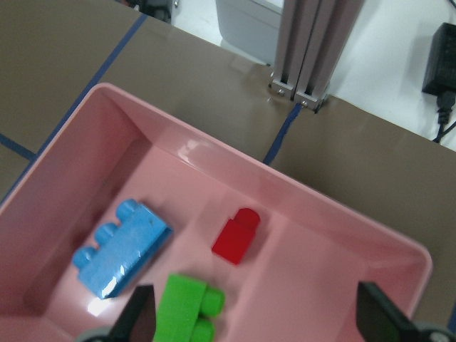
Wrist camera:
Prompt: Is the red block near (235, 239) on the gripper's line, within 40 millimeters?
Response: yes

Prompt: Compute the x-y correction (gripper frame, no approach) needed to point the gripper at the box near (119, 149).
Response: left: 138 millimeters; up: 57 millimeters

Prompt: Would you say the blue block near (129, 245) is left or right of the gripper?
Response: left

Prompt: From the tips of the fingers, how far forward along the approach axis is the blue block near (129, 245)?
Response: ~164 millimeters

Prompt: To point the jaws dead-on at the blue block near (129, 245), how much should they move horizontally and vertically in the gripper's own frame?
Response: left: 111 millimeters; down: 34 millimeters

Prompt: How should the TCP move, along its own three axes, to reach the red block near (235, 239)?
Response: left: 7 millimeters; down: 27 millimeters; forward: 161 millimeters

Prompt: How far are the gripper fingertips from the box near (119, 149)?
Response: ~271 millimeters

